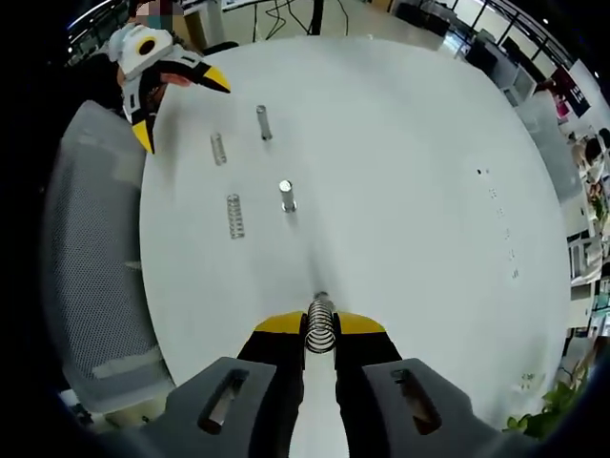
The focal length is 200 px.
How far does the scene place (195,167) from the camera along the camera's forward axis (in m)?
0.244

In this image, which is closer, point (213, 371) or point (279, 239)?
point (213, 371)

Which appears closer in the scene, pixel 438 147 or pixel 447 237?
pixel 447 237

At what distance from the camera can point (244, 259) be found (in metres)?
0.216

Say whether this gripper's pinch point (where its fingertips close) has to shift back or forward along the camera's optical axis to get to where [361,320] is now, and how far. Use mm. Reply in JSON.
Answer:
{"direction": "back", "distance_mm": 30}

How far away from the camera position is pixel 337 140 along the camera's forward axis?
26.3 cm

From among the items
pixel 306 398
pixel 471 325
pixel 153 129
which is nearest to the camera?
pixel 306 398

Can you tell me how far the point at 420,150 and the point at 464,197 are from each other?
105 millimetres

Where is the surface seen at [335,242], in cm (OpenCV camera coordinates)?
(2.7, 1.9, 22.6)

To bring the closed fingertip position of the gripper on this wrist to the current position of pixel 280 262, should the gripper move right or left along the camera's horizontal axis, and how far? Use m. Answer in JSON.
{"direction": "left", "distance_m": 0.038}

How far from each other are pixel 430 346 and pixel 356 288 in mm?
138

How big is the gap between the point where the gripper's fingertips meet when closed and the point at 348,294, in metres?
0.094

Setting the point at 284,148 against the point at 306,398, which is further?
the point at 284,148

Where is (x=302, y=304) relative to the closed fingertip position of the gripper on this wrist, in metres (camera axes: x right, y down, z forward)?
(-0.014, 0.023, 0.081)

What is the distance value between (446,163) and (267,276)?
31.8 cm

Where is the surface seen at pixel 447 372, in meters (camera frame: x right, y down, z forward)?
(0.197, 0.213, 0.184)

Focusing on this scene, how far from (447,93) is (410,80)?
0.112 m

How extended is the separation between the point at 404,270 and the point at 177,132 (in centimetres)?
40.3

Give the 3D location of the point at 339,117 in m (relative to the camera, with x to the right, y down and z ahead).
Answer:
(0.042, -0.165, 0.276)

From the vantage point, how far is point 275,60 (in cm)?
31.8

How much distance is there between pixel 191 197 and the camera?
0.761 feet

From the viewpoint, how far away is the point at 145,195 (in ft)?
0.759

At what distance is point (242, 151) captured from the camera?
0.827 feet

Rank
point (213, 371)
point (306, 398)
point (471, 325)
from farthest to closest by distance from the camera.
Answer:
1. point (471, 325)
2. point (306, 398)
3. point (213, 371)

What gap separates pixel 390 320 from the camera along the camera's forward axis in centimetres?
20.5

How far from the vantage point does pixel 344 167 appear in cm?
25.2

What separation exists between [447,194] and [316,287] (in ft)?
0.765
